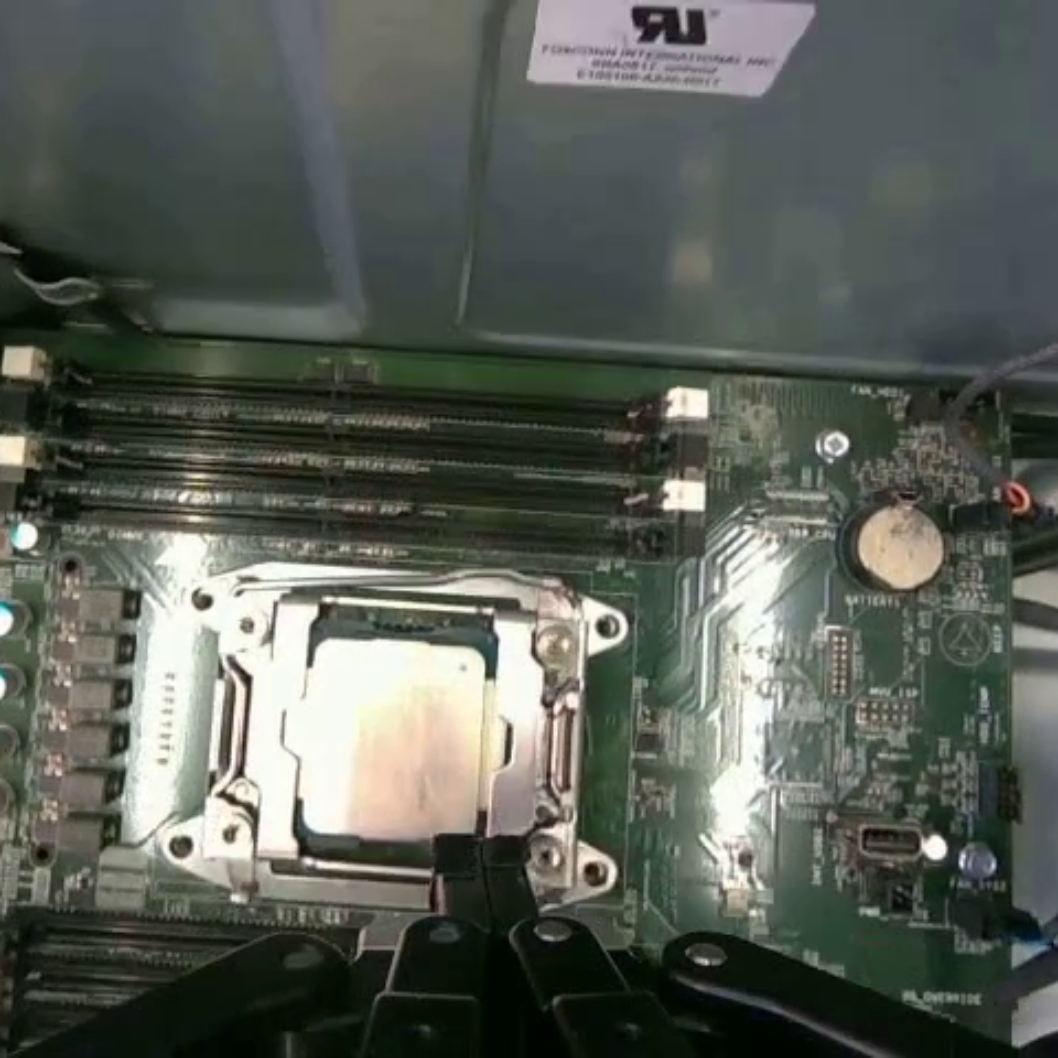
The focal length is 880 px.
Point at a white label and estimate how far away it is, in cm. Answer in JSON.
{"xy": [717, 49], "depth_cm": 10.1}
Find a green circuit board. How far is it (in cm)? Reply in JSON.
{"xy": [799, 792], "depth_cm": 20.0}
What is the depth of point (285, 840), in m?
0.192
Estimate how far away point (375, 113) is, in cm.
11.9
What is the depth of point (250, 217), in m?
0.157
